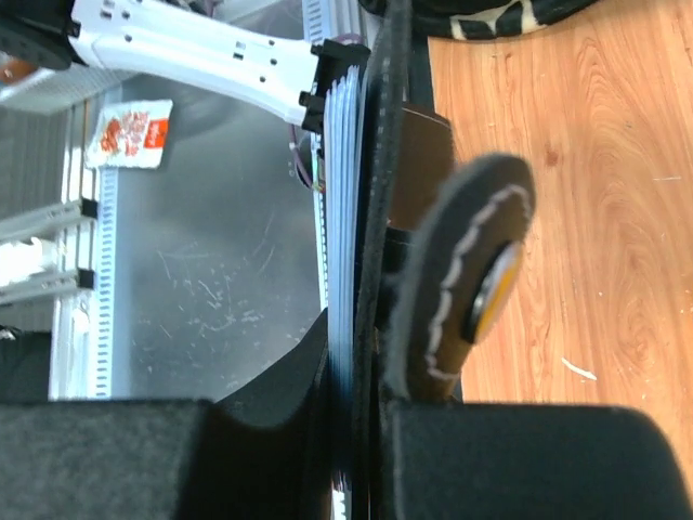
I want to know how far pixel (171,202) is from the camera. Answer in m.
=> 0.671
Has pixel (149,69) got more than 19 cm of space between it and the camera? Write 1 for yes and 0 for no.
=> 1
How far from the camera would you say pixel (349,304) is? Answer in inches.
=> 3.3
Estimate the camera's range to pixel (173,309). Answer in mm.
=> 634
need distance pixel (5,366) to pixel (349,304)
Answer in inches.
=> 34.9
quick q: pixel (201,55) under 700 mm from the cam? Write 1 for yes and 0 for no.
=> 1
